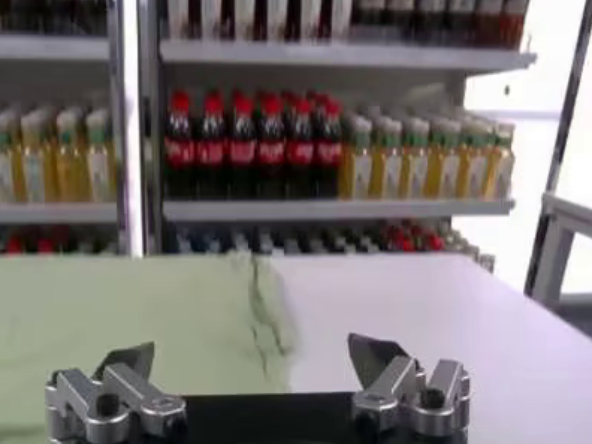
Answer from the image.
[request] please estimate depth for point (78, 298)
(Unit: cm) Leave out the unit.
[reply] 40.5
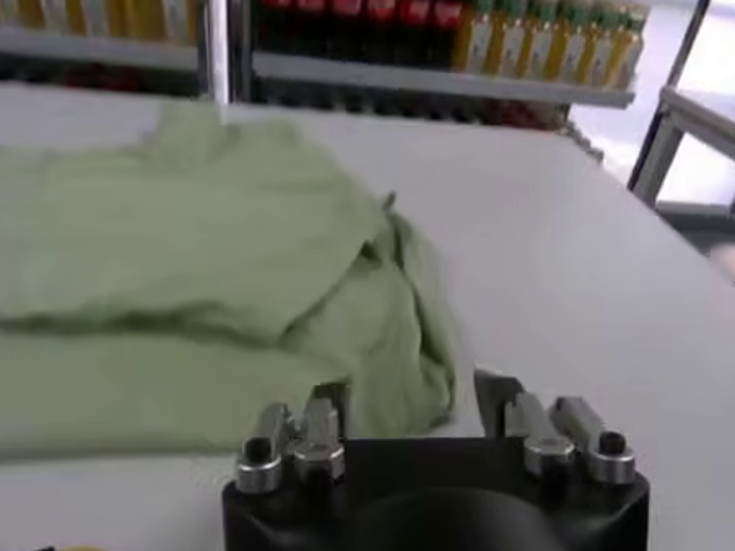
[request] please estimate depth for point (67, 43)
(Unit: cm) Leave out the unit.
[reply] 107.5
